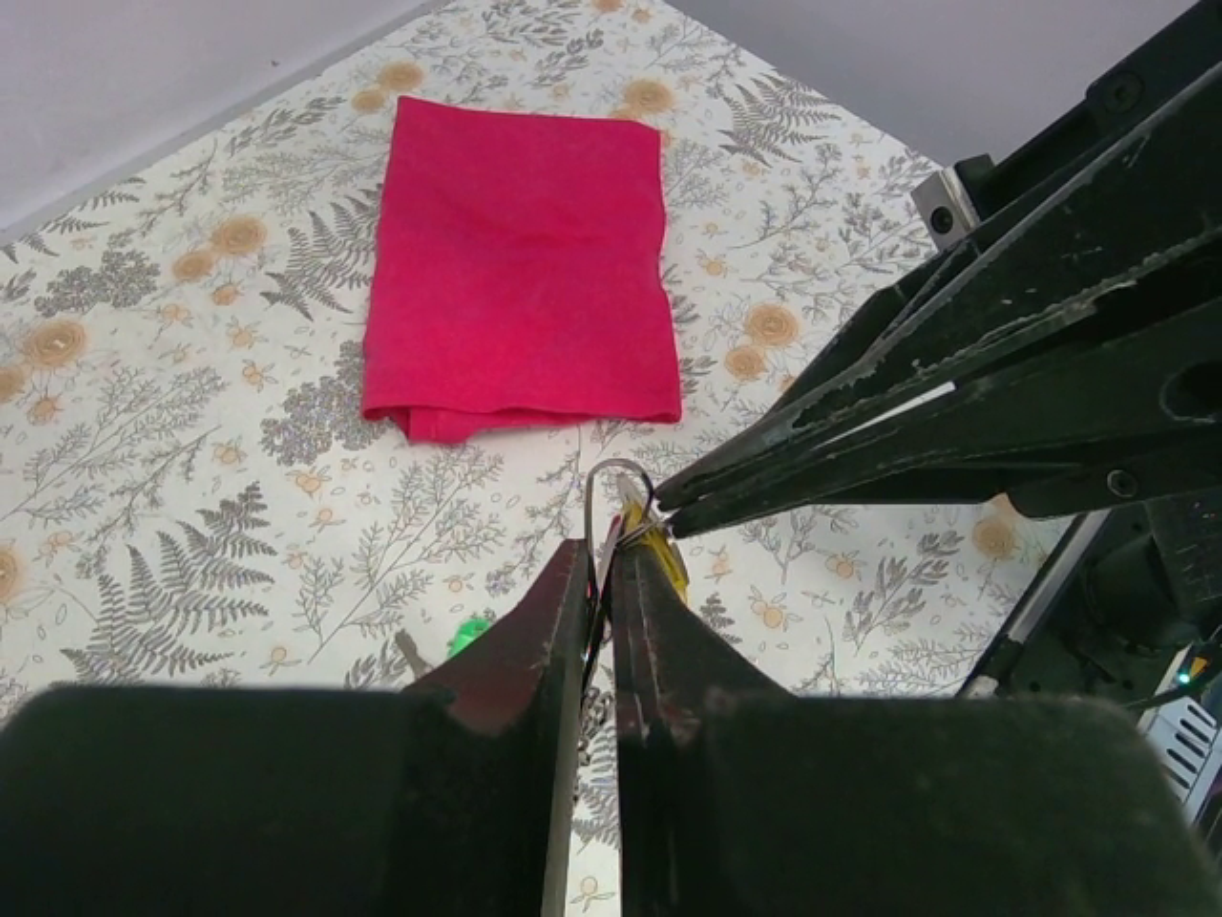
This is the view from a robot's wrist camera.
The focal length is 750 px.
Do you know how wide the red cloth is? Round it.
=> About 20 cm.
